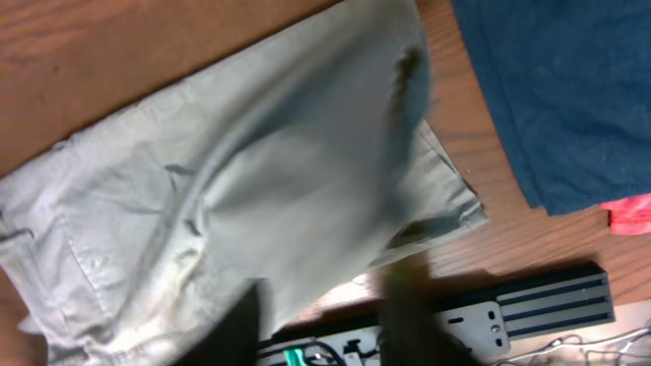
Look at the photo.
(1) What depth would a depth sensor at the camera report for pixel (626, 189)? (Unit: centimetres) A rough figure will do.
Solution: 29cm.
(2) Which is closer to the camera if you compare pixel (196, 128) and pixel (370, 22)?
Solution: Pixel (370, 22).
(3) Give me the depth of pixel (46, 270). (Unit: centimetres) A rough figure will do.
Solution: 40cm.
